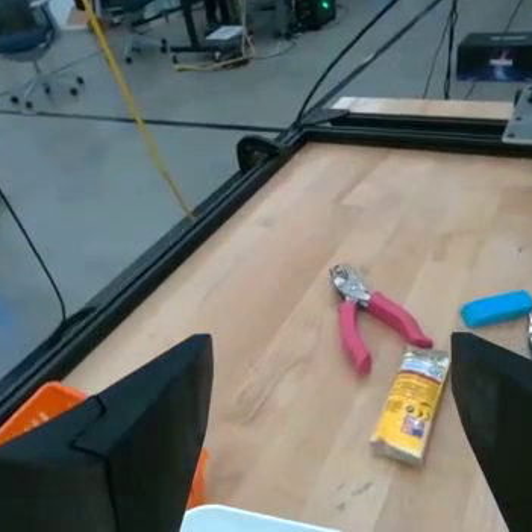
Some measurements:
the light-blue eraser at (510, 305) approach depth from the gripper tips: 10.9 inches
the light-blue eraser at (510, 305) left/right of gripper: Right
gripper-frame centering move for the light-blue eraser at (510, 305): Right: 7.0 inches; down: 4.6 inches
